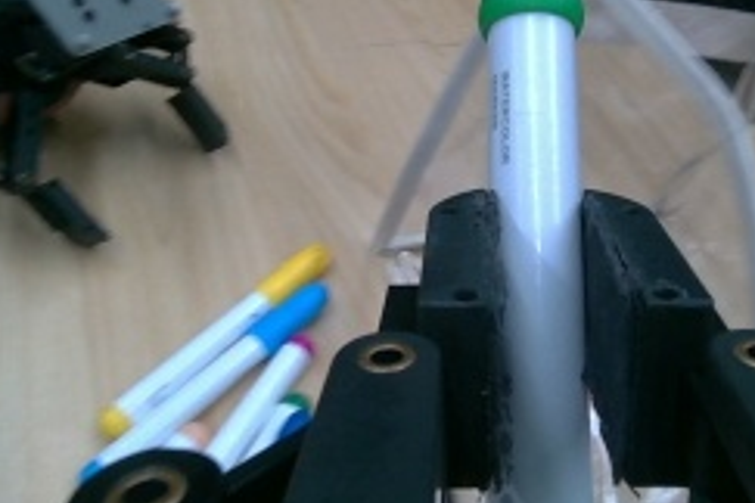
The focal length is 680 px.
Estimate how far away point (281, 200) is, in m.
0.404
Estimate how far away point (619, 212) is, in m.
0.098
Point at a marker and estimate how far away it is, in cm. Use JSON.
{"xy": [306, 268], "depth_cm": 35.7}
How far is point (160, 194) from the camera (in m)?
0.387
